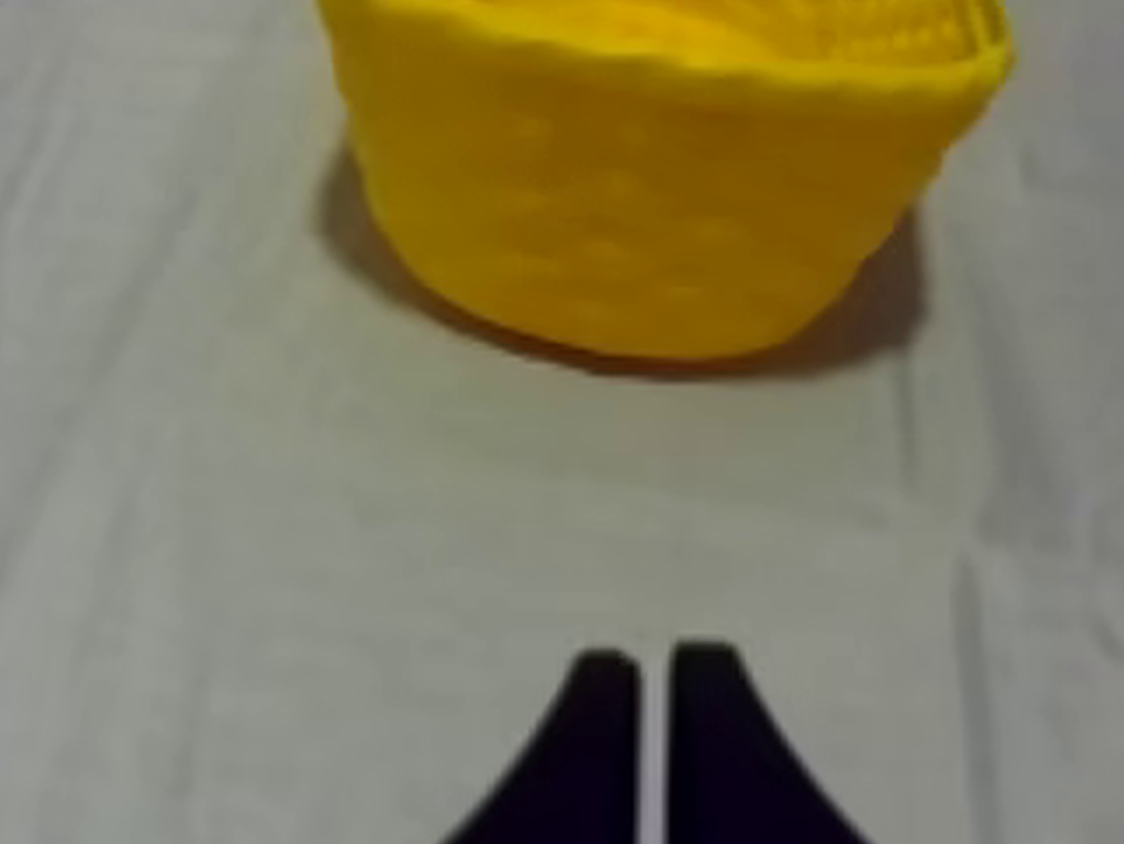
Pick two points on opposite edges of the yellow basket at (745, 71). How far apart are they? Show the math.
Physical size: about 16.3 cm
Edges: (337, 71), (1003, 71)
Size in the image = 1003 - 337 = 666 px
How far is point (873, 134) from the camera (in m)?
0.32
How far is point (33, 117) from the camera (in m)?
0.40
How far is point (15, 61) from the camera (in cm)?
41.7
